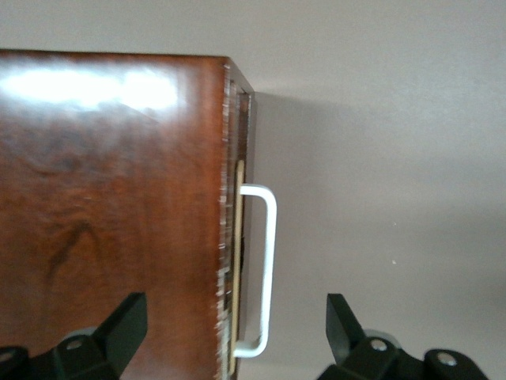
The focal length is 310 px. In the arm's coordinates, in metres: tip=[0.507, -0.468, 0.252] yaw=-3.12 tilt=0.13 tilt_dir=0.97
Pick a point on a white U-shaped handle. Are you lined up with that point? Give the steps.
White U-shaped handle: pixel (267, 269)
Where the gripper would land: (261, 202)
Gap right in the picture ≈ 0.012 m
Gap up in the picture ≈ -0.030 m
Picture right, in the arm's axes = (cos(yaw), sin(yaw)) = (cos(-3.12), sin(-3.12)) = (-1.000, -0.022)
Picture up, in the arm's axes = (-sin(yaw), cos(yaw)) = (0.022, -1.000)
Move = gap right · picture right + gap up · picture up = 0.012 · (-1.000, -0.022) + (-0.030) · (0.022, -1.000) = (-0.013, 0.030) m
New position = tip + move = (0.507, -0.468) + (-0.013, 0.030) = (0.494, -0.438) m
Length of the move = √((-0.013)² + 0.030²) = 0.033 m
Lined up (within 0.02 m)? 0.033 ≥ 0.02, so no
